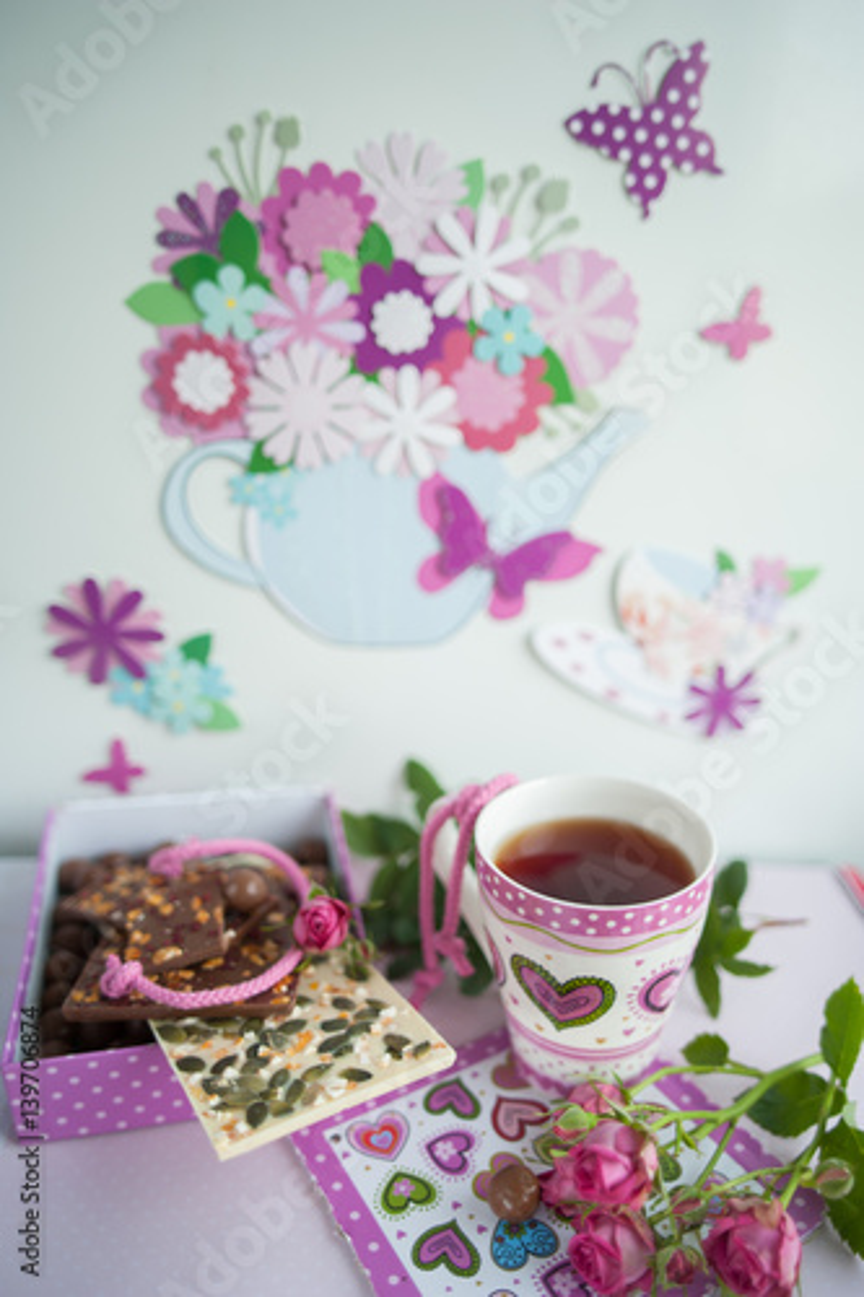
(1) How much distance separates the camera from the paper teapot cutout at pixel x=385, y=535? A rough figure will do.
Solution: Around 0.69 meters.
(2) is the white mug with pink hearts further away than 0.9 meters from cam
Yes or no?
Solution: No.
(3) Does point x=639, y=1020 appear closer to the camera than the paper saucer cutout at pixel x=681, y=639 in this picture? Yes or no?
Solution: Yes.
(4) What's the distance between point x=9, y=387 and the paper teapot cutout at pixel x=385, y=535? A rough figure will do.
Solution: Around 0.19 meters.
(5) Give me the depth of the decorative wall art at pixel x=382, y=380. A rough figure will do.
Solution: Around 0.66 meters.
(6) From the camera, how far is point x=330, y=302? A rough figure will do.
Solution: Around 0.64 meters.
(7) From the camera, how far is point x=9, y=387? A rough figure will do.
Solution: Around 0.64 meters.
